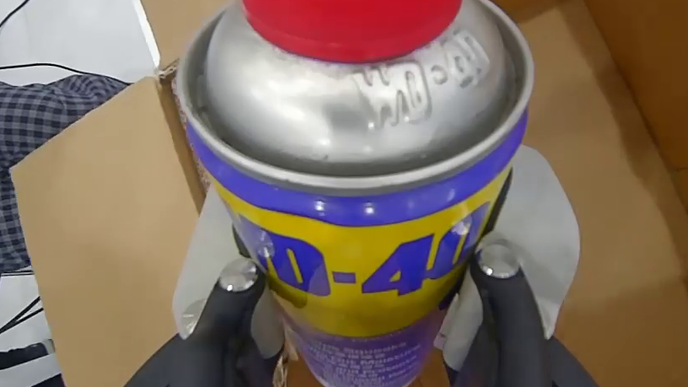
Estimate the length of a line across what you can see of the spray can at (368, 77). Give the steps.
Real span ≈ 6.4 cm
Edges: (183, 58), (531, 95)
Span in pixels = √((531 − 183)² + (95 − 58)²) = 350 px
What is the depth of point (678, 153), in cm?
22.4
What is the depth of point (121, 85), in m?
0.77
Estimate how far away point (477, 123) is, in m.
0.07
